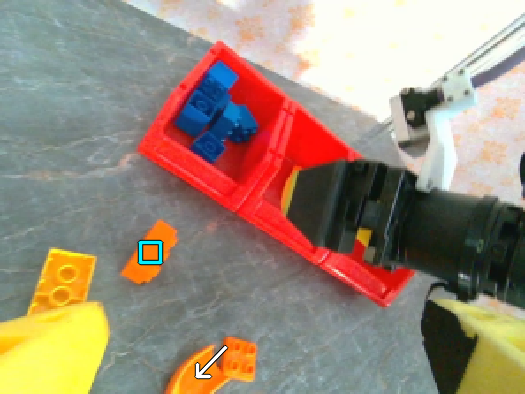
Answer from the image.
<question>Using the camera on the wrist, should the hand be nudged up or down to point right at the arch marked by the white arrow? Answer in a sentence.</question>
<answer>For the fingers to point right at the arch marked by the white arrow, the wrist-cam view says move down.</answer>
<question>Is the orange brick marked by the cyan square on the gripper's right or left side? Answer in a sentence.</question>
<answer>To reach the orange brick marked by the cyan square, the hand has to go left.</answer>
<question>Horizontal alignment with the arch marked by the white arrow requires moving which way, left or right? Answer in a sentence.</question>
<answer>To bring the tool in line with the arch marked by the white arrow, nudge it left.</answer>
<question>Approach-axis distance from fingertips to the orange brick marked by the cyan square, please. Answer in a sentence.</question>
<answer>The orange brick marked by the cyan square lies ahead of the gripper tips, along the gripper axis, by 15.0 cm.</answer>
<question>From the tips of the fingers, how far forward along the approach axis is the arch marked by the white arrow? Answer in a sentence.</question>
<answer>The arch marked by the white arrow lies ahead of the gripper tips, along the gripper axis, by 10.1 cm.</answer>
